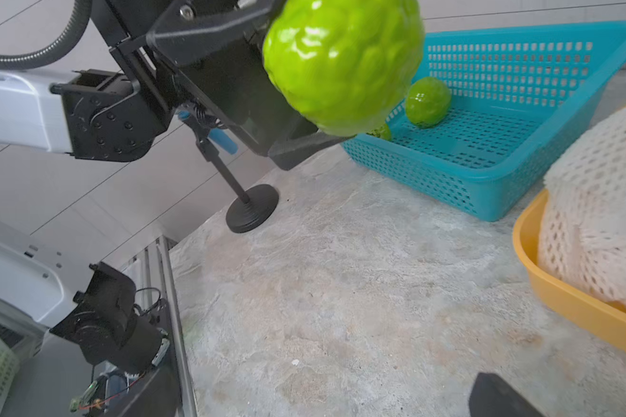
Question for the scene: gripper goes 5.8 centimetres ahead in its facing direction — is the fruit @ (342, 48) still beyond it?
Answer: Yes
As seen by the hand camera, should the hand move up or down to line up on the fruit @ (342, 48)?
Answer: Up
